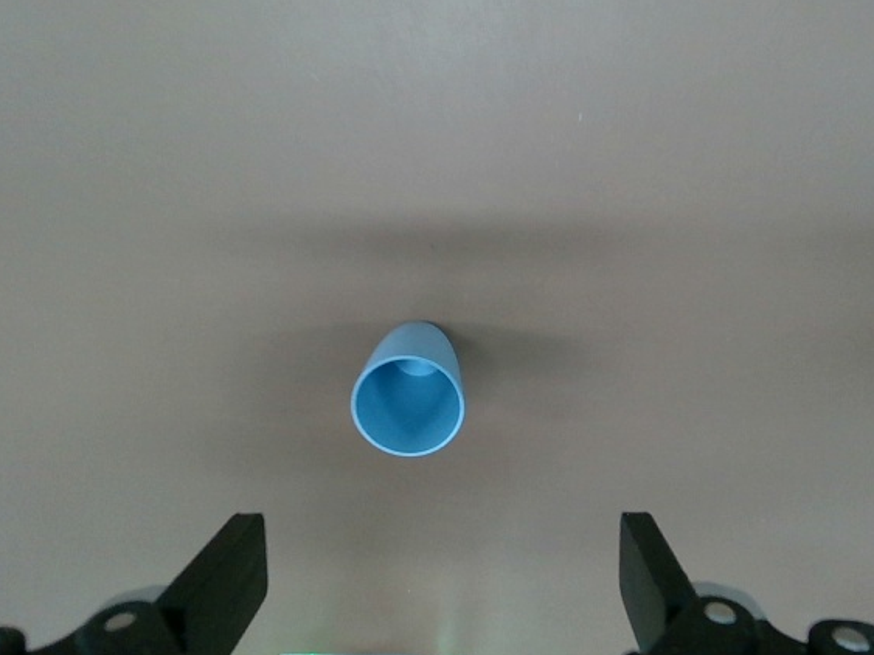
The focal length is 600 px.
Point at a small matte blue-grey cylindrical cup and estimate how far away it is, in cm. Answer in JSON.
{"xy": [407, 399], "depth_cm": 49.4}
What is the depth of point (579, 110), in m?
0.450
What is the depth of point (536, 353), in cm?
51.9
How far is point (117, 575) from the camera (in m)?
0.577
